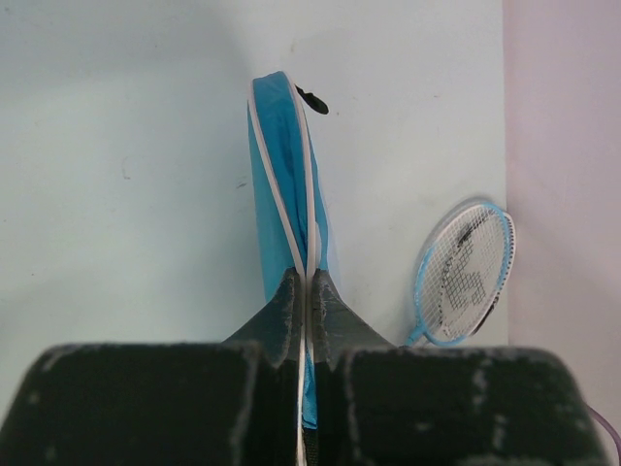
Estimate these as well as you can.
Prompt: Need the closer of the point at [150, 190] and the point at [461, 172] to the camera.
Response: point at [150, 190]

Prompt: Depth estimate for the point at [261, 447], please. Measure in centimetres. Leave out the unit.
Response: 4.6

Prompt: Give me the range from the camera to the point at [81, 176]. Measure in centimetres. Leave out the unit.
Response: 25.4

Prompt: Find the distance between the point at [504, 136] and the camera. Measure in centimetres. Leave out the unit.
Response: 59.8

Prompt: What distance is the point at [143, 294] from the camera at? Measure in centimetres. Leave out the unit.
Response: 29.6

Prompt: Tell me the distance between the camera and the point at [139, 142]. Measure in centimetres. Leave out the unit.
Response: 27.2

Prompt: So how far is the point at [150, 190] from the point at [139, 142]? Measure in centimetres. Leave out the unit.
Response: 3.6

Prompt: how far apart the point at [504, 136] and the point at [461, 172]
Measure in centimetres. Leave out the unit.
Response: 12.9

